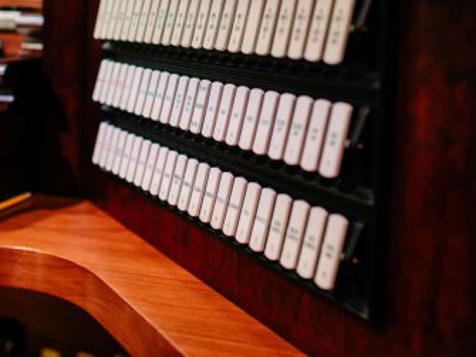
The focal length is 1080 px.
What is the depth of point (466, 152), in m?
0.837
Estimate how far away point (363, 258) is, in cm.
90.6
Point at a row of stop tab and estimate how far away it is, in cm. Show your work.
Pixel: (233, 114)
Opposite edges: (97, 80), (347, 142)
Apparent size = sqrt((347 - 97)^2 + (142 - 80)^2) = 258 px
Physical size ≈ 25.0 cm
Depth = focal length * physical size / apparent size = 1080 * 25.0 / 258 = 104.7 cm
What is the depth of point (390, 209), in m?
0.895
